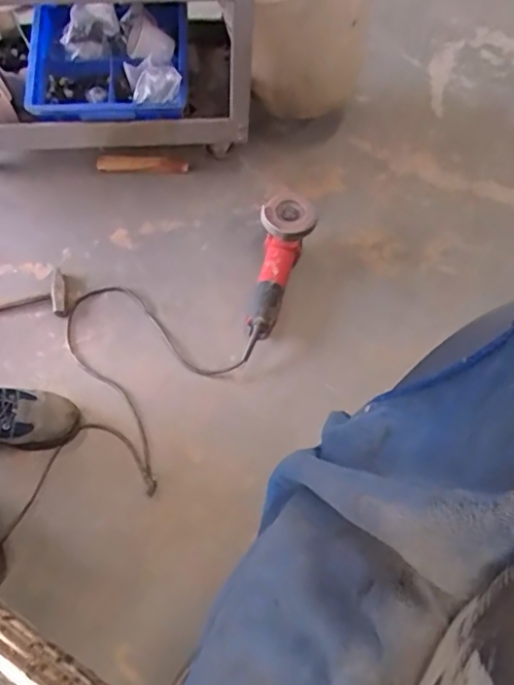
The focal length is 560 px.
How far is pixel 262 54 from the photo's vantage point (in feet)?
3.970

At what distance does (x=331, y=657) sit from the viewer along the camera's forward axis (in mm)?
231

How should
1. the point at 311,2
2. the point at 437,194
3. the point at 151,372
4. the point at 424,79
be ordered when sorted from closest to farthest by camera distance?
the point at 151,372, the point at 311,2, the point at 437,194, the point at 424,79

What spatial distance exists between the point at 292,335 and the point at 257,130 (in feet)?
1.703

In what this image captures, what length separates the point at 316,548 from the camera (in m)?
0.279

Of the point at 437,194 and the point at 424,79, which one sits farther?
the point at 424,79

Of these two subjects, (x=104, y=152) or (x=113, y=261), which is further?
(x=104, y=152)

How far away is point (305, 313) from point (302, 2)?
64.9cm

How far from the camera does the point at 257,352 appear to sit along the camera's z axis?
1.067 meters

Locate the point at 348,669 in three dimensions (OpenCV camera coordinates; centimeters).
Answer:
(3.7, 13.2, 22.5)

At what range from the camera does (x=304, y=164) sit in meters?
1.310

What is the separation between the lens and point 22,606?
2.774ft

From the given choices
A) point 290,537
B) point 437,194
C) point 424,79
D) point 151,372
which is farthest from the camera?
point 424,79

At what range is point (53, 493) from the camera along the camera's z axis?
93.5 cm

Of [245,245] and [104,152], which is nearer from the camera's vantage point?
[245,245]

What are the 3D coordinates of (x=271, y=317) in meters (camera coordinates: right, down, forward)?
(0.027, -0.047, 1.053)

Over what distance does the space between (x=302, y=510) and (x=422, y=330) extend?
2.536ft

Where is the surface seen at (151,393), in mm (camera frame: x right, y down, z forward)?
(-192, 94, 1024)

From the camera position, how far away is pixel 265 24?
1.157 metres

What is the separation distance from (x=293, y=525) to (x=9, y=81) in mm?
1219

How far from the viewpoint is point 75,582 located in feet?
2.876

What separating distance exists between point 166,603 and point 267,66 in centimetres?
107.5

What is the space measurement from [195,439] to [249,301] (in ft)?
0.927
